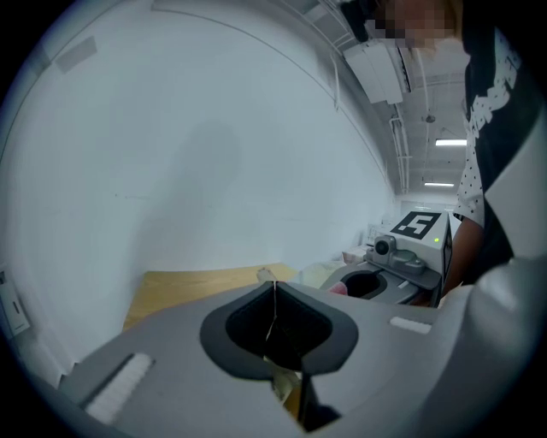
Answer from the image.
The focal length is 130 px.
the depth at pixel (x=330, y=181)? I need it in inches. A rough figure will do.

around 35 inches

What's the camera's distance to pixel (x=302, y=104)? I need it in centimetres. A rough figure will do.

around 67 centimetres

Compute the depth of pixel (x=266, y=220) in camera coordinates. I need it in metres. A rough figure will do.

around 0.60 metres

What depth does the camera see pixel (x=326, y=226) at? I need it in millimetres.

around 904 millimetres

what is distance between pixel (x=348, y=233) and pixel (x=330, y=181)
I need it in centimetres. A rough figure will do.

around 60 centimetres

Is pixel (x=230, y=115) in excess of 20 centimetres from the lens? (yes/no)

yes

